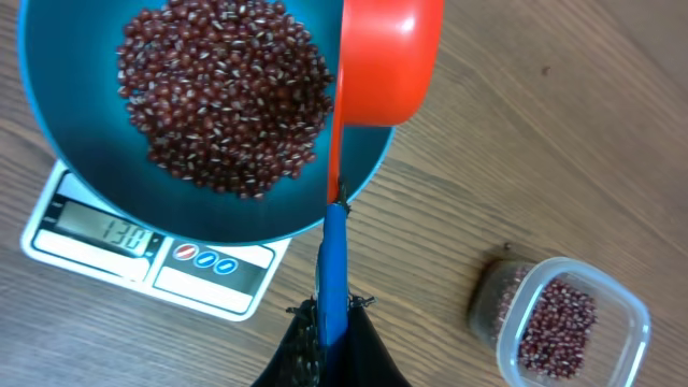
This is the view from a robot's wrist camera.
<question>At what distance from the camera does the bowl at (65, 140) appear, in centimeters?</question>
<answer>approximately 14.5 cm</answer>
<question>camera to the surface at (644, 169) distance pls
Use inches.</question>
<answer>approximately 16.1 in</answer>
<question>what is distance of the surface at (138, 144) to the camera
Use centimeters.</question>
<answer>approximately 19.4 cm</answer>
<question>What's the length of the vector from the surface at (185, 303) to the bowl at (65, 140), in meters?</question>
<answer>approximately 0.141 m</answer>
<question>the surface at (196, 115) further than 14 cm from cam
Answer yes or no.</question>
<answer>yes</answer>
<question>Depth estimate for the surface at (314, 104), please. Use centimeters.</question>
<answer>approximately 22.6 cm</answer>
